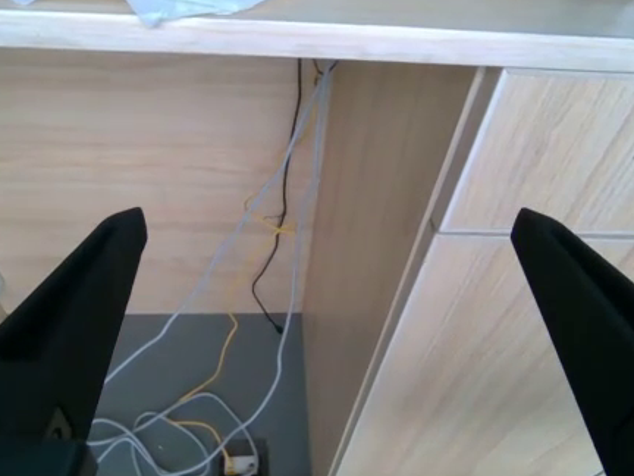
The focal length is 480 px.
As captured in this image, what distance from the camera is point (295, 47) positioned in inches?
9.10

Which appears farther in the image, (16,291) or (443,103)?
(16,291)

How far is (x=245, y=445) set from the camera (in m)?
1.020

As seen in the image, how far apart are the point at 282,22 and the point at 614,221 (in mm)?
264

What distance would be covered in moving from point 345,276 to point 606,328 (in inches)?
22.79

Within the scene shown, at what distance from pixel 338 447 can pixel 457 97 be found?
54.8cm

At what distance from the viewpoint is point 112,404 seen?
1054 mm

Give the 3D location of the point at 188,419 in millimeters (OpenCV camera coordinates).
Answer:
(-274, 388, 1044)

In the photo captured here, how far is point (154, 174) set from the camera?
90.4 centimetres

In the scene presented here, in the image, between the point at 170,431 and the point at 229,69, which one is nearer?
the point at 229,69

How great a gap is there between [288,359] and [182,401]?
0.251 metres

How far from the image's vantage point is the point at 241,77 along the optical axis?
77.9 centimetres

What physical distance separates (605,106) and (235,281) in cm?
94.1

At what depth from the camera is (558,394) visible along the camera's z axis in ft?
1.814

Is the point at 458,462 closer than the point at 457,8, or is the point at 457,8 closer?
the point at 457,8

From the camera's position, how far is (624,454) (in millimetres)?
90

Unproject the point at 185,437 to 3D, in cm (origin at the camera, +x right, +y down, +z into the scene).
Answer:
(-27.4, 41.6, 102.1)

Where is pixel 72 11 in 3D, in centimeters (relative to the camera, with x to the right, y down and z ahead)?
(-11.0, -10.2, 21.9)

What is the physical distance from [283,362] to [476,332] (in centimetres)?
75.5

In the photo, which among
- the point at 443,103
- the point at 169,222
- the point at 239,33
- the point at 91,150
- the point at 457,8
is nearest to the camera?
the point at 239,33

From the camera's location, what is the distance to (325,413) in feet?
2.702

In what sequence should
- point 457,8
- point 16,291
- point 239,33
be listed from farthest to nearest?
point 16,291, point 457,8, point 239,33

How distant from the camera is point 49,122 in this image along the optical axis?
2.664ft
